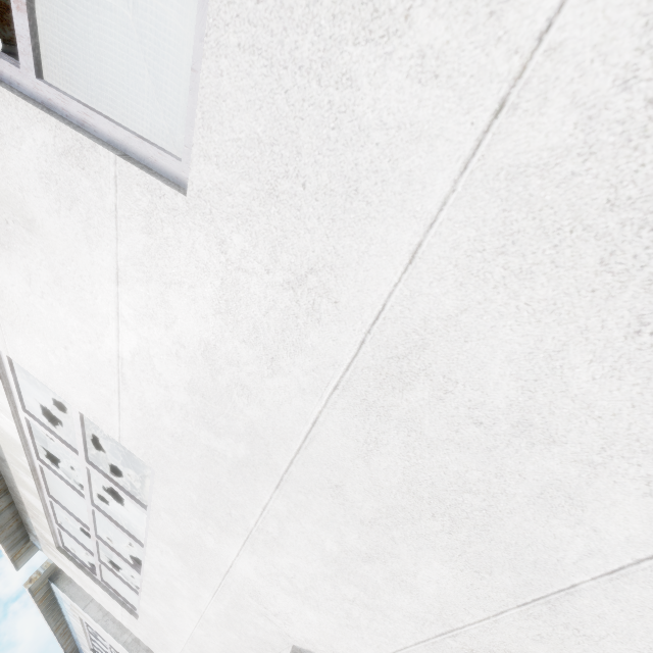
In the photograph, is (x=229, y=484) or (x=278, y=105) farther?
(x=229, y=484)

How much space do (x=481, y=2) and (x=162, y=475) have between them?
3334mm

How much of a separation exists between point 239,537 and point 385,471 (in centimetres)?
174

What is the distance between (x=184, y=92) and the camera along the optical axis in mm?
4984

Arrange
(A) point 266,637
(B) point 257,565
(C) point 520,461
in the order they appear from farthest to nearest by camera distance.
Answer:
1. (A) point 266,637
2. (B) point 257,565
3. (C) point 520,461

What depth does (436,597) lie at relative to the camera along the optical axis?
1.88m

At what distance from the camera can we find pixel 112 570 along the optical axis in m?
5.46

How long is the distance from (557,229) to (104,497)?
34.7 ft

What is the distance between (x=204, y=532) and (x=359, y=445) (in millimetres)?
2174

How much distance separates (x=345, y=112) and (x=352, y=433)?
132cm

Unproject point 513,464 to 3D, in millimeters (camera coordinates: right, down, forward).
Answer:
(743, 548, 1295)

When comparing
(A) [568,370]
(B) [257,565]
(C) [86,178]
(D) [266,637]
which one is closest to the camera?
(A) [568,370]

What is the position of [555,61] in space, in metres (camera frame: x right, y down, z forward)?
(0.55, -0.63, 0.78)

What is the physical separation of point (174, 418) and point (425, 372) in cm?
179

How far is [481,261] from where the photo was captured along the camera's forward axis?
1030mm

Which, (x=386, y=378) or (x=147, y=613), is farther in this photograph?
(x=147, y=613)

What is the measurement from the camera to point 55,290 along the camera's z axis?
7.18 ft

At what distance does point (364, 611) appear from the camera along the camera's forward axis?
2.30 meters

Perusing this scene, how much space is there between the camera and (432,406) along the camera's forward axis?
134 cm

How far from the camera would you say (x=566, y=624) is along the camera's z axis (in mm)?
1546

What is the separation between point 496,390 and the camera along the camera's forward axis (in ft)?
3.91

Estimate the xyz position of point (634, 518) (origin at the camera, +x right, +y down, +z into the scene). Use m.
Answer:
(1.11, 0.70, 1.18)

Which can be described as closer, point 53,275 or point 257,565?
point 53,275
